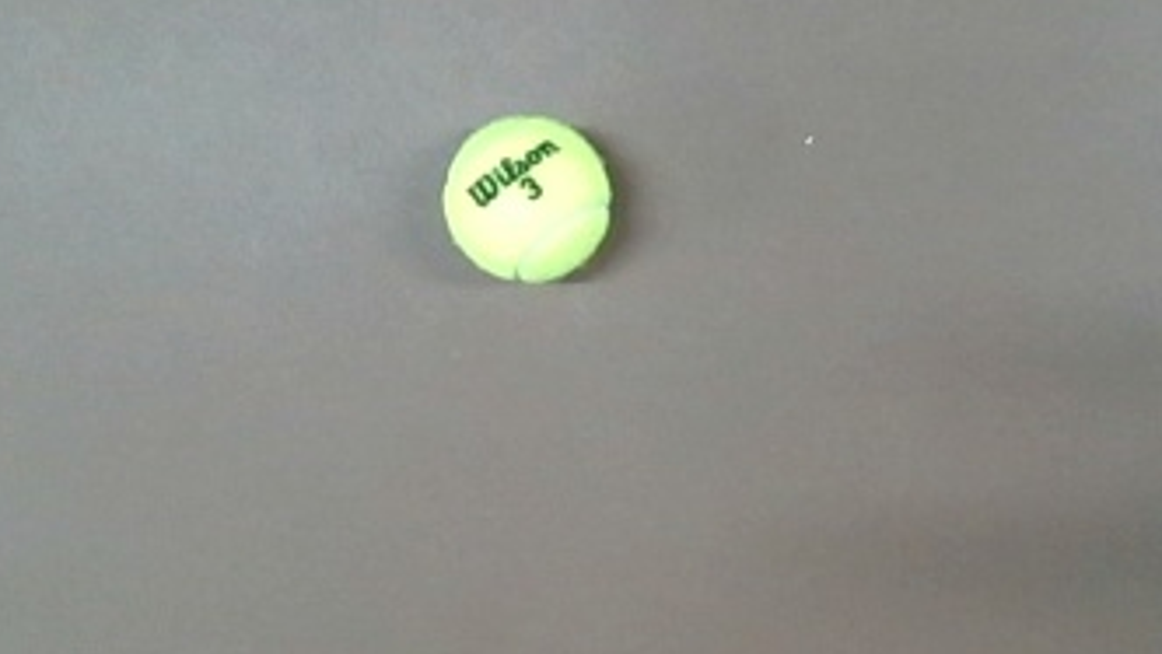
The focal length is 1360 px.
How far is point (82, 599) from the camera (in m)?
0.63
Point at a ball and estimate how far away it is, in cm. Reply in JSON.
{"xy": [526, 183], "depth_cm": 54.2}
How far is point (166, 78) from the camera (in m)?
0.60
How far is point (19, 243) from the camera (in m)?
0.61
